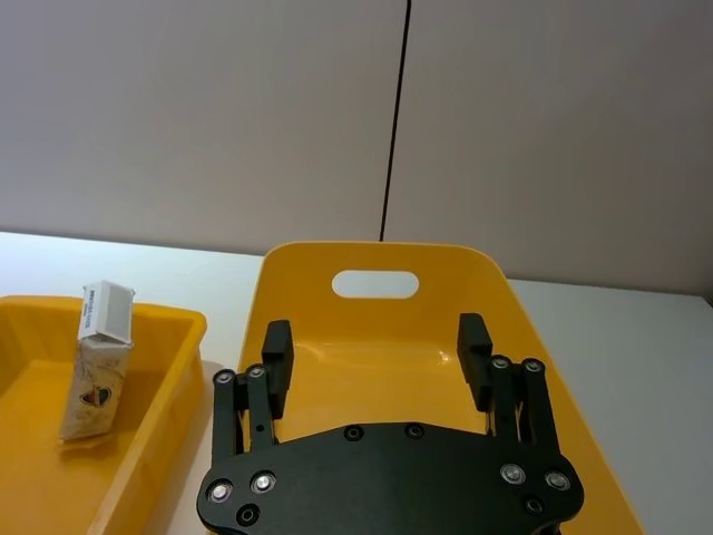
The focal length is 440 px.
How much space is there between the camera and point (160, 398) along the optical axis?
0.962ft

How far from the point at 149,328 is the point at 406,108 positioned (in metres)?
0.322

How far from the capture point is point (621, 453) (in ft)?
1.260

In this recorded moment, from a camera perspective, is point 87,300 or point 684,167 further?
point 684,167

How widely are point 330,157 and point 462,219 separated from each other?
0.573 feet

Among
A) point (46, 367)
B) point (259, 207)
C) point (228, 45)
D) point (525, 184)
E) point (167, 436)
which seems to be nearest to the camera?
point (167, 436)

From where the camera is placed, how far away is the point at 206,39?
0.420 m

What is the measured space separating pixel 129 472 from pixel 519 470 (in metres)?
0.236

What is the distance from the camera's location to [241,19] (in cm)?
40.8

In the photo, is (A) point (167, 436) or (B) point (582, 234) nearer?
(A) point (167, 436)

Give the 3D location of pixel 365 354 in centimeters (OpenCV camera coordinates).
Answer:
(0.8, 8.7, 43.5)

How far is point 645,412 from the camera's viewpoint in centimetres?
42.1

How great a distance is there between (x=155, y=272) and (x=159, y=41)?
24.7 centimetres

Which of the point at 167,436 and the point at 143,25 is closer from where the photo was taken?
the point at 167,436

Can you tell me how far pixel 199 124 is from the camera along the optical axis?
18.58 inches

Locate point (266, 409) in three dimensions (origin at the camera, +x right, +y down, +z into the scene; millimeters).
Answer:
(-30, 46, 141)

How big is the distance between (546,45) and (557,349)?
12.21 inches

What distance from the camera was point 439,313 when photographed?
436mm

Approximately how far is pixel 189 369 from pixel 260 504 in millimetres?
267

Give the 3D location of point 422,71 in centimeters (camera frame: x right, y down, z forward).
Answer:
(6.3, -19.1, 42.7)

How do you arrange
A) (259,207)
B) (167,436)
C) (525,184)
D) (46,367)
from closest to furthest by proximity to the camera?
1. (167,436)
2. (46,367)
3. (525,184)
4. (259,207)

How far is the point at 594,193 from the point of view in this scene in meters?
0.485

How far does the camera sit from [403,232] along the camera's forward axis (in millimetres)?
546
